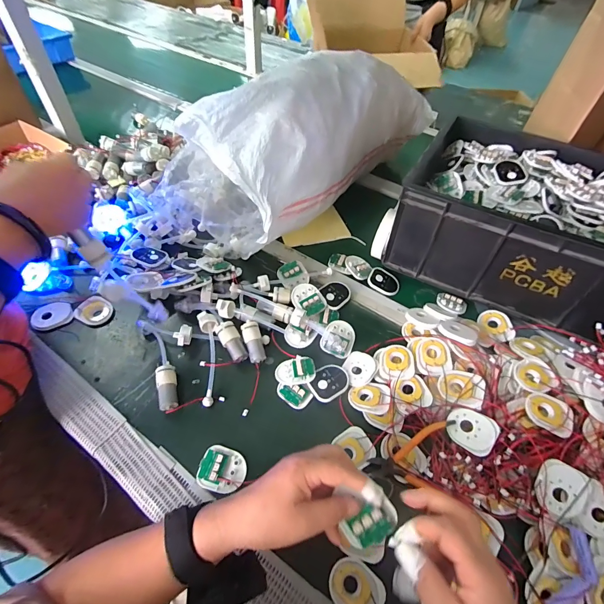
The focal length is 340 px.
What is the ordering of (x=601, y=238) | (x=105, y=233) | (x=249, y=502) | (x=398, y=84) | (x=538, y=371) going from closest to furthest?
(x=249, y=502)
(x=538, y=371)
(x=601, y=238)
(x=105, y=233)
(x=398, y=84)

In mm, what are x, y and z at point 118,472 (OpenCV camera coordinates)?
(-230, 214, 429)

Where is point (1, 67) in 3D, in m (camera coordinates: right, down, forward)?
(-0.705, -0.550, 0.801)

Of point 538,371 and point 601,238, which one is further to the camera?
point 601,238

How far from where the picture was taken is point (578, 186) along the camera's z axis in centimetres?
58.6

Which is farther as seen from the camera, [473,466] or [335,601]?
[473,466]

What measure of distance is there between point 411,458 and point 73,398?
0.467 meters

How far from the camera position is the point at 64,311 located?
1.824 feet

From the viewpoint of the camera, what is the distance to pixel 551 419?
1.424 feet

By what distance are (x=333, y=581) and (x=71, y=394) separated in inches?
16.28

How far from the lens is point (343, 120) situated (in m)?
0.629

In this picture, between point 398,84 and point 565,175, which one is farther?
point 398,84

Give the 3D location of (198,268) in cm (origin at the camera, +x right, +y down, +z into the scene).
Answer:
(-17.5, -5.7, 57.8)

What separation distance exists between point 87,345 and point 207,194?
32.7cm

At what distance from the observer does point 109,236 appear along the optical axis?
0.642 metres

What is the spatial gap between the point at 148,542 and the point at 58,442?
28.2 cm

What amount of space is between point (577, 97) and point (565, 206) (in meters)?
0.278

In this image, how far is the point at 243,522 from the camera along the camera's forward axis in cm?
27.5

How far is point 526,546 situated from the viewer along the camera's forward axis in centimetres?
39.1

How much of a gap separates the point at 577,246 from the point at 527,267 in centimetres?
6.5

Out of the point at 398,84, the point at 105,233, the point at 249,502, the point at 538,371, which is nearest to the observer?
the point at 249,502

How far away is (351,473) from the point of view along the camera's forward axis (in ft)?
0.974

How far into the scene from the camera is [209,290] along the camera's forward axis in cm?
54.6
